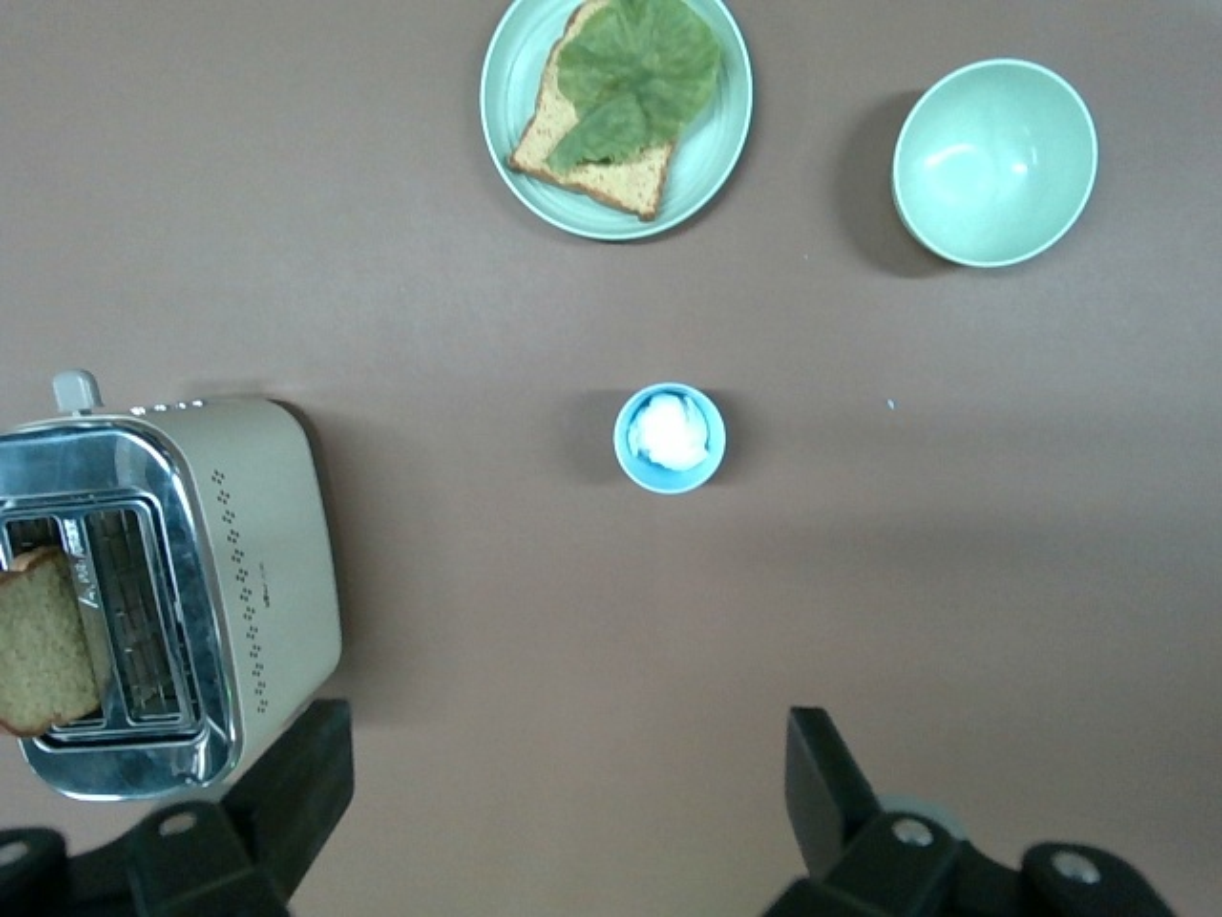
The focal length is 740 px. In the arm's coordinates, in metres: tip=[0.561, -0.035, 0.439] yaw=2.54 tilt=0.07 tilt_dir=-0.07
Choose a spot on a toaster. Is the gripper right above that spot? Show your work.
Toaster: pixel (180, 507)
Going straight down, the gripper lands at: (639, 474)
Gap right in the picture ≈ -0.274 m
Gap up in the picture ≈ 0.006 m (measured parallel to the ground, though from here the point appears below the landing spot)
Picture right, in the arm's axes = (cos(yaw), sin(yaw)) = (cos(2.54), sin(2.54)) = (-0.824, 0.566)
Picture up, in the arm's axes = (-sin(yaw), cos(yaw)) = (-0.566, -0.824)
Move = gap right × picture right + gap up × picture up = -0.274 × (-0.824, 0.566) + 0.006 × (-0.566, -0.824) = (0.222, -0.160) m
New position = tip + move = (0.561, -0.035) + (0.222, -0.160) = (0.783, -0.195) m
Length of the move = √(0.222² + (-0.160)²) = 0.274 m
Lined up (within 0.02 m)? 0.274 ≥ 0.02, so no
